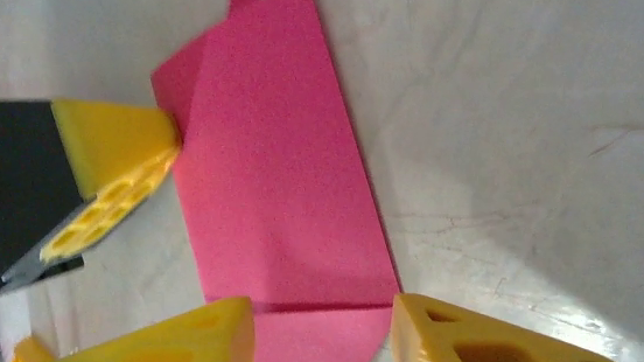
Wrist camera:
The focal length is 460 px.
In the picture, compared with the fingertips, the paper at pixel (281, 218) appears higher.
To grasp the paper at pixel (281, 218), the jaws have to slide left.
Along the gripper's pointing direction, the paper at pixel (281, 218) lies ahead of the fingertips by 0.055 meters.
